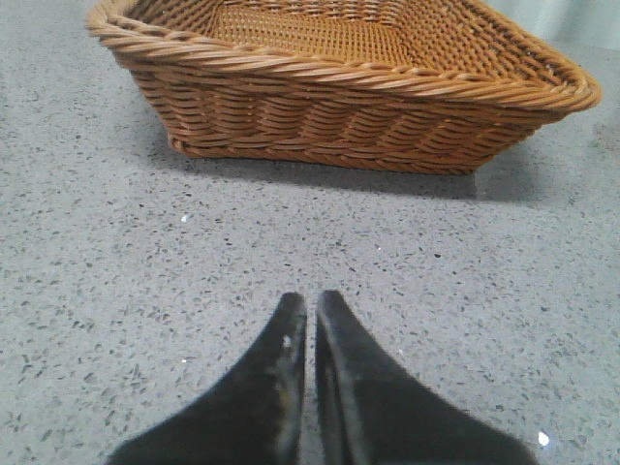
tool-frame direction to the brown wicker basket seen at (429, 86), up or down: up
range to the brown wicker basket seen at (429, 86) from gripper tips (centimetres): 13.1
